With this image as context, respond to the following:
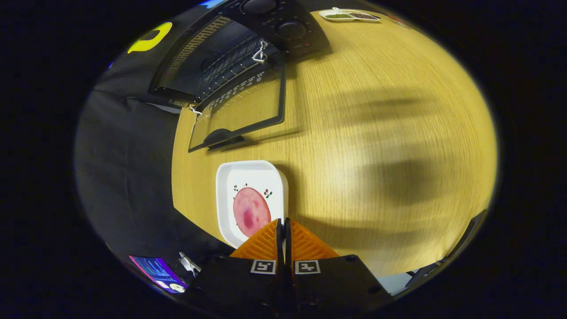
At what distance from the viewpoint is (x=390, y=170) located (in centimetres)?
11.9

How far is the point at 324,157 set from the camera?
0.511ft

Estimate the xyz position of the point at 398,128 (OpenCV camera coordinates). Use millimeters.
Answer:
(114, -43, 111)

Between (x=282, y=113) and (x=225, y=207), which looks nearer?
(x=282, y=113)

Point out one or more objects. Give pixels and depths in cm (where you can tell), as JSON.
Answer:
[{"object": "pink slice", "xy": [250, 212], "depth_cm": 18.5}, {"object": "wooden counter", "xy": [377, 133], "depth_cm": 12.5}, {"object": "white square plate", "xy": [250, 177], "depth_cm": 19.5}, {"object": "small white dish", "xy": [350, 15]}, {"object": "black toaster oven", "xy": [247, 48]}]

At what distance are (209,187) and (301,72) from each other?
1.004 feet

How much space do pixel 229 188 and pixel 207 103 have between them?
0.713ft

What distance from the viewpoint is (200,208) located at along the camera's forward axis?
324 millimetres

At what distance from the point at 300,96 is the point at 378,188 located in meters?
0.157

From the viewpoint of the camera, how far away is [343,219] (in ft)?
0.473

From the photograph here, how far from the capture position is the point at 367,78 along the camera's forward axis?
0.399ft

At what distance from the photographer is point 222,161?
256mm

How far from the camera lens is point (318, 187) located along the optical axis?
160 mm

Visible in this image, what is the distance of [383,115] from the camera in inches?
4.68

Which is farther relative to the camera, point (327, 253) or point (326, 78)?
point (326, 78)

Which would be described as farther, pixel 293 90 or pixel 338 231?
pixel 293 90

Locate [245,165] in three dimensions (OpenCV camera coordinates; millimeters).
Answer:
(-55, 1, 186)

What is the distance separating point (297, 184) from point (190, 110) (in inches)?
20.39
